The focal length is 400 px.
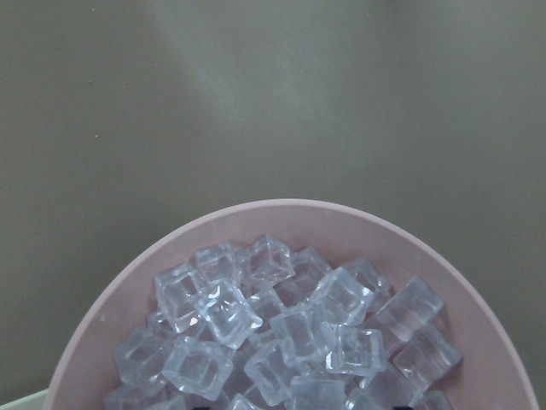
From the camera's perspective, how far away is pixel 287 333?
0.627ft

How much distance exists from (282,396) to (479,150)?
0.269m

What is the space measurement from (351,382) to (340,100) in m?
0.241

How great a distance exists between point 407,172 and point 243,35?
0.199 metres

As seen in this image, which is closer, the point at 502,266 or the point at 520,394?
the point at 520,394

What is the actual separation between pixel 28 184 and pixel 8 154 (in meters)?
0.034

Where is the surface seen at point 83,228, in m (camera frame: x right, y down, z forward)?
(-0.138, 0.015, 0.288)

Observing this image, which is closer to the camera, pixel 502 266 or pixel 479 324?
pixel 479 324

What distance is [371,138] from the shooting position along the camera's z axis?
13.33 inches

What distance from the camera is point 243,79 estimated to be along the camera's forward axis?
0.355 metres

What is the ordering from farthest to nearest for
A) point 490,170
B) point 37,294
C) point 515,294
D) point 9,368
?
point 490,170, point 515,294, point 37,294, point 9,368

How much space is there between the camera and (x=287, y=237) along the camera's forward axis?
22.1 cm

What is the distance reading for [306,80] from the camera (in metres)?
0.360

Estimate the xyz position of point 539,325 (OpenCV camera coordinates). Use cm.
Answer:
(19.1, 8.4, 28.3)

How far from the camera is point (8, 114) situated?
0.322 metres

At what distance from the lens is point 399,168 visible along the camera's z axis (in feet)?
1.077

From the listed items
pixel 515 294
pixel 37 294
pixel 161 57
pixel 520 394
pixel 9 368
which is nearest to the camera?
pixel 520 394

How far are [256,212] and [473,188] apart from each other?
21.6 cm

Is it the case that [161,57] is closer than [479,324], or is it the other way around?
[479,324]

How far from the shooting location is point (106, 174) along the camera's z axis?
0.307m

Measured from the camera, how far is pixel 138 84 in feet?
1.129

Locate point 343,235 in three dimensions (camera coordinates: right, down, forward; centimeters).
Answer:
(3.7, 1.5, 20.9)

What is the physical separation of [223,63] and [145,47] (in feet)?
0.239
